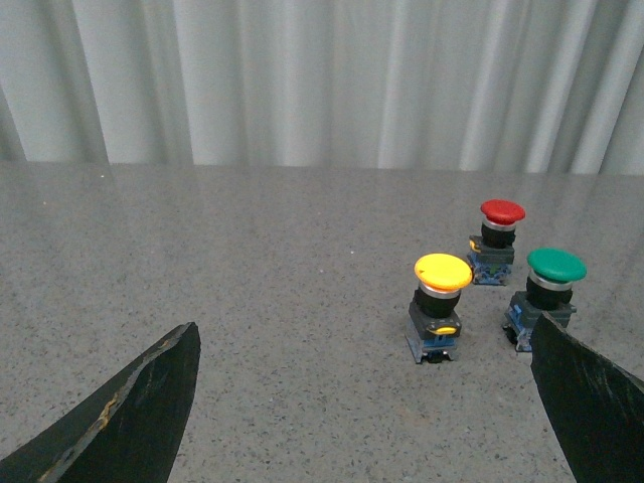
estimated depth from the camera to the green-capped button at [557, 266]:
277 mm
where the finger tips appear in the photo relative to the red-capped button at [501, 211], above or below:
below
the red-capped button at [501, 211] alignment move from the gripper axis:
right: 150 mm / down: 80 mm
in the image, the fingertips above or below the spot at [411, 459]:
above
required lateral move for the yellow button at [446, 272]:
right
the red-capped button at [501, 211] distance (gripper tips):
297 mm
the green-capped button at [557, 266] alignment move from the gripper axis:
right: 156 mm / down: 80 mm
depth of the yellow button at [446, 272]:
270 mm
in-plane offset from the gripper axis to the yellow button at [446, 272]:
right: 75 mm / down: 80 mm
